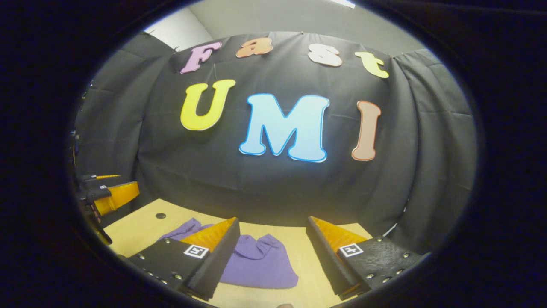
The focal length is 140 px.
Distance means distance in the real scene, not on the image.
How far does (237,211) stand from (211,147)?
1.103 feet

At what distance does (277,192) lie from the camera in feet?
1.714

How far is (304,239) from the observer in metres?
0.441

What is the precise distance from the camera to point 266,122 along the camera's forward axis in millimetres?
516

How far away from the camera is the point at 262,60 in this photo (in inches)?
20.81

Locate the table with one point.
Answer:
(136, 226)

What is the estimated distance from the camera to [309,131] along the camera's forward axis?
1.600 feet

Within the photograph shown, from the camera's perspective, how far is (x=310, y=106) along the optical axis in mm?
491

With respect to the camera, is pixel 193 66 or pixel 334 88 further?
pixel 193 66

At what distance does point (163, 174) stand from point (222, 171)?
0.391 m

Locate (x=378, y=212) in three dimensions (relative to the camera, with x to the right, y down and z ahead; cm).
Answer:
(52.1, 31.2, 49.0)

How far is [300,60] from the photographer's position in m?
0.505

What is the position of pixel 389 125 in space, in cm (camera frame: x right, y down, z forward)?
(56.3, -18.2, 48.2)

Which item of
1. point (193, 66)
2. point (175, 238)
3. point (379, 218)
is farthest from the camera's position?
point (193, 66)

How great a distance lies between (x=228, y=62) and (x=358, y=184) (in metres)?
0.953

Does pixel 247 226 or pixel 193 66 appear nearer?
pixel 247 226

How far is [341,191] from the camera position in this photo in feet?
1.675

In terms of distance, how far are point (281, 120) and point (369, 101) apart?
17.61 inches
